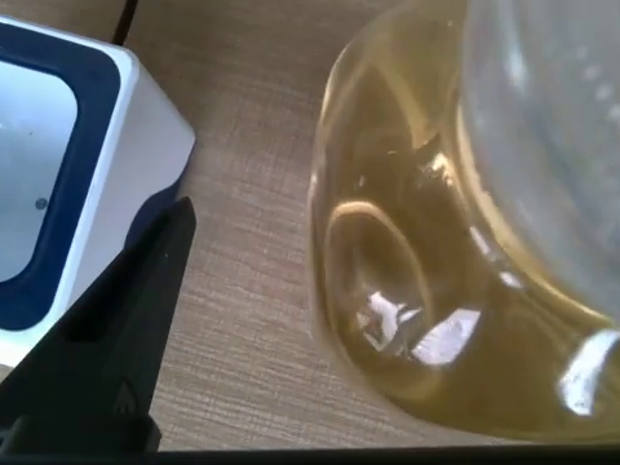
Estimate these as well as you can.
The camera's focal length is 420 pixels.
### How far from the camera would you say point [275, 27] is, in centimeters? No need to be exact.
21

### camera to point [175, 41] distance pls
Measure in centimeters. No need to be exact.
21

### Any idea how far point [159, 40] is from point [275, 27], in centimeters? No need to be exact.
6

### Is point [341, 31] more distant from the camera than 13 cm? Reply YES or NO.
YES

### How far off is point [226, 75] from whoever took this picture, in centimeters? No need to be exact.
21

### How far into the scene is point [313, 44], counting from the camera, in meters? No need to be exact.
0.21

